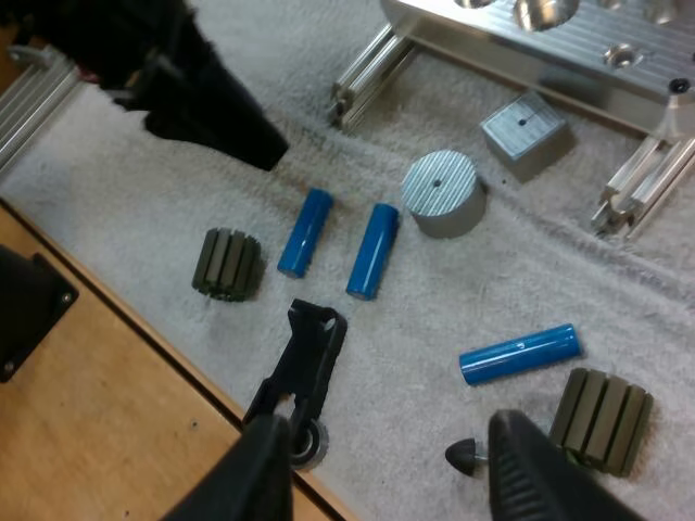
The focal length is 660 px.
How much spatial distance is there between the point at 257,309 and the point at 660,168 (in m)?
0.270

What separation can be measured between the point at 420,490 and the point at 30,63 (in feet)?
2.012

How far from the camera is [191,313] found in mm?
488

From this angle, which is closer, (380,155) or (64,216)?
(380,155)

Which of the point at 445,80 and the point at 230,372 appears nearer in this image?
the point at 230,372

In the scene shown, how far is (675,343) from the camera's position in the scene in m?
0.348

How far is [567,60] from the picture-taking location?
38.6cm

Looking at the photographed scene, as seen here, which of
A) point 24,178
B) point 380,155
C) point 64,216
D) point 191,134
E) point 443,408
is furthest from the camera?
point 24,178

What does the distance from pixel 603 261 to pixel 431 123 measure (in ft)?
0.542

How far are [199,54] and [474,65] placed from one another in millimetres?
230

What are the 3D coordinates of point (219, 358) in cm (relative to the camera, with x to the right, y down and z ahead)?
(-9.4, 6.1, 46.0)

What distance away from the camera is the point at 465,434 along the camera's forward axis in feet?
1.213

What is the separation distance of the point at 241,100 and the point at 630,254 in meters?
0.232

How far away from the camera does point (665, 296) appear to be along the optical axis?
0.360 metres

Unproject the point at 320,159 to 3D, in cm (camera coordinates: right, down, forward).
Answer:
(-2.7, -8.6, 50.6)

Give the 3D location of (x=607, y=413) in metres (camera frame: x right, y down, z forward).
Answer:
(0.117, 0.066, 0.311)

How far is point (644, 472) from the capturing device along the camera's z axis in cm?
32.7

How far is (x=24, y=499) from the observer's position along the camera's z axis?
1.547 ft

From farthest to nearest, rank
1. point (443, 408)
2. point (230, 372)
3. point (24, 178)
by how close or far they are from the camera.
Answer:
point (24, 178) → point (230, 372) → point (443, 408)

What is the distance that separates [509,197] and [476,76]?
110 mm

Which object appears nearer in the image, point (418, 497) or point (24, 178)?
point (418, 497)

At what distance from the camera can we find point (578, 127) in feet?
1.404

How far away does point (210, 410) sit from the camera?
444mm
